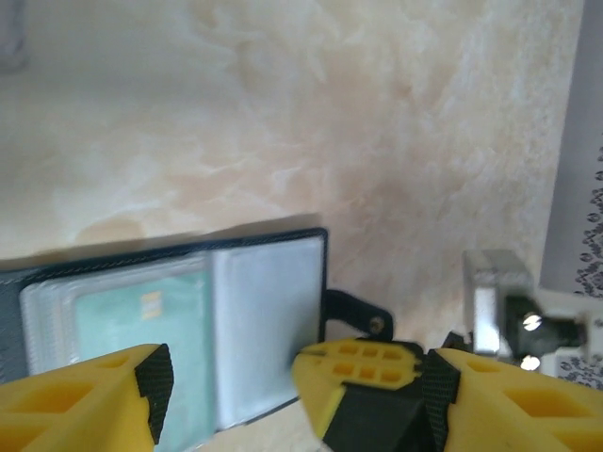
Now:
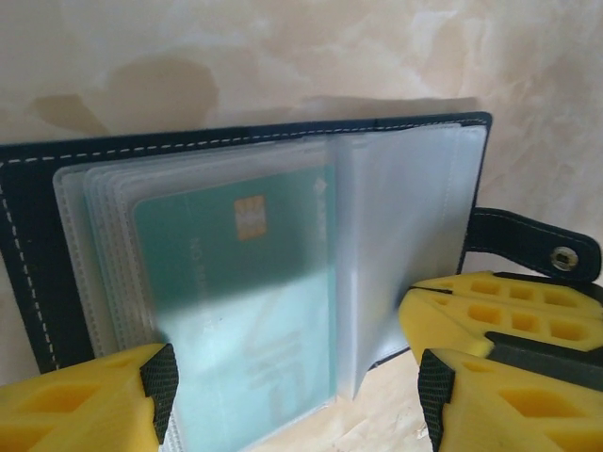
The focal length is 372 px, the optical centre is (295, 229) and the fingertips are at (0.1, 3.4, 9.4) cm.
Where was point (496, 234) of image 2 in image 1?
[340, 308]
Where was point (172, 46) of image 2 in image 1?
[116, 212]
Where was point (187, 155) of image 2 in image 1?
[110, 270]
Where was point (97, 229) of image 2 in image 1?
[46, 318]
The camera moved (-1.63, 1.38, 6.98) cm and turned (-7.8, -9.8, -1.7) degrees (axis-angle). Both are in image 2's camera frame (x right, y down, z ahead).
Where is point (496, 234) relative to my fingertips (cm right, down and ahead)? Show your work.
Same point in image 1: (340, 308)
Lens distortion: small
Without the rotation = (340, 308) rotated by (7.8, 9.8, 1.7) degrees = (403, 260)
Shift in x = 403 - 496 = -93 px
Pixels from centre = 403 - 295 = 108 px
Depth = (focal length * move right - pixels from centre * move ahead) / shift = (372 * (-1.63) - 108 * 6.98) / (-93) = (-606.36 - 753.84) / (-93) = -1360.2 / (-93) = 14.6 cm
Right of the camera = (x - centre x) * depth / focal length = (496 - 295) * 14.6 / 372 = 7.9 cm
Down from the camera = (y - centre y) * depth / focal length = (234 - 229) * 14.6 / 372 = 0.2 cm
Offset = (right, down, depth) - fingertips = (7.9, 0.2, 14.6) - (0.1, 3.4, 9.4) = (7.8, -3.2, 5.2) cm
Would closing now pinch that exact spot? no
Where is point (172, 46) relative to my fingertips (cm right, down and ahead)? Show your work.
Same point in image 1: (116, 212)
Lens distortion: small
Without the rotation = (116, 212) rotated by (7.8, 9.8, 1.7) degrees = (188, 159)
Shift in y = 159 - 46 = 113 px
Pixels from centre = 159 - 229 = -70 px
Depth = (focal length * move down - pixels from centre * move ahead) / shift = (372 * 1.38 - (-70) * 6.98) / 113 = (513.36 - (-488.6)) / 113 = 1001.96 / 113 = 8.9 cm
Right of the camera = (x - centre x) * depth / focal length = (172 - 295) * 8.9 / 372 = -2.9 cm
Down from the camera = (y - centre y) * depth / focal length = (46 - 229) * 8.9 / 372 = -4.4 cm
Offset = (right, down, depth) - fingertips = (-2.9, -4.4, 8.9) - (0.1, 3.4, 9.4) = (-3.0, -7.8, -0.5) cm
Would closing now pinch that exact spot? no
